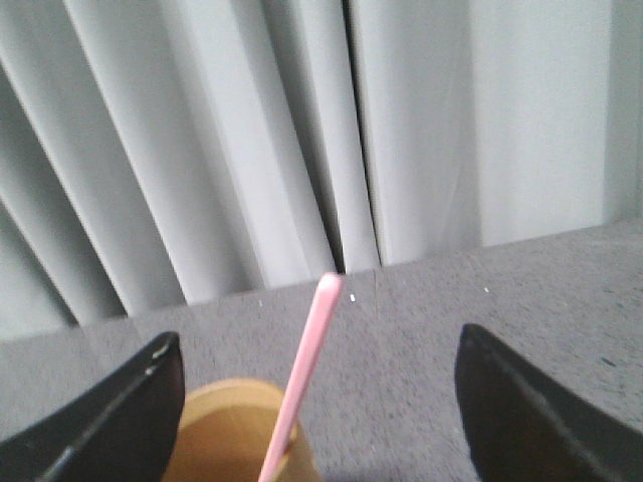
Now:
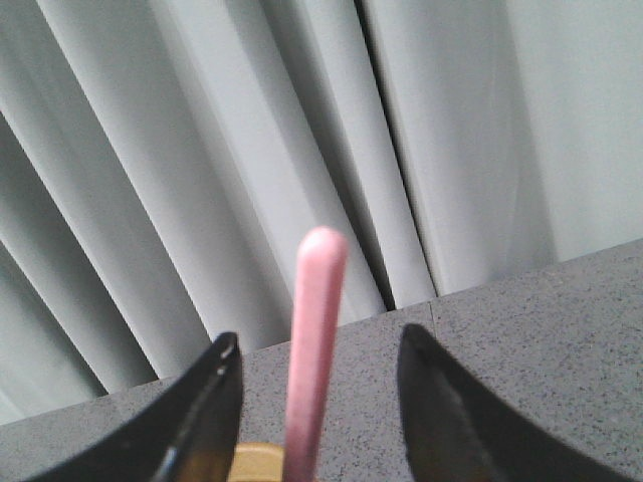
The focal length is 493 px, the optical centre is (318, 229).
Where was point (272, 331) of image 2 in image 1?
[238, 283]
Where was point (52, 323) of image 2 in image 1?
[31, 260]
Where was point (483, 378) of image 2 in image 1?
[409, 337]
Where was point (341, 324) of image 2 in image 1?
[298, 283]
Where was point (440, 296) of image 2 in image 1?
[383, 266]
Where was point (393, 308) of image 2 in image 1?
[343, 273]
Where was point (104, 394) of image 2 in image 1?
[76, 324]
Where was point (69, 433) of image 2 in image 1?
[47, 358]
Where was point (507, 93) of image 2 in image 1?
[459, 104]
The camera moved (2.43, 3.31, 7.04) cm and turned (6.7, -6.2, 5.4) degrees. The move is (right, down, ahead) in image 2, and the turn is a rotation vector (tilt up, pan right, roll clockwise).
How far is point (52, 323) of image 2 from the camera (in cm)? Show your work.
Match in image 1: (31, 260)
Lens distortion: small
With the camera's turn undone = (31, 260) rotated by (-6.7, 6.2, -5.4) degrees = (101, 339)
Disparity in x = 101 − 52 = 49 px
Pixels from centre = 101 − 318 = -217 px
Depth = (focal length × move right − pixels from centre × move ahead) ÷ disparity = (493 × 2.43 − (-217) × 7.04) ÷ 49 = (1197.99 − (-1527.68)) ÷ 49 = 2725.67 ÷ 49 = 55.6 cm
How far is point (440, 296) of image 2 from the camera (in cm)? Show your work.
Match in image 1: (383, 266)
Lens distortion: small
With the camera's turn undone = (383, 266) rotated by (-6.7, 6.2, -5.4) degrees = (446, 317)
Disparity in y = 317 − 296 = 21 px
Pixels from centre = 317 − 229 = 88 px
Depth = (focal length × move down − pixels from centre × move ahead) ÷ disparity = (493 × 3.31 − 88 × 7.04) ÷ 21 = (1631.83 − 619.52) ÷ 21 = 1012.31 ÷ 21 = 48.2 cm
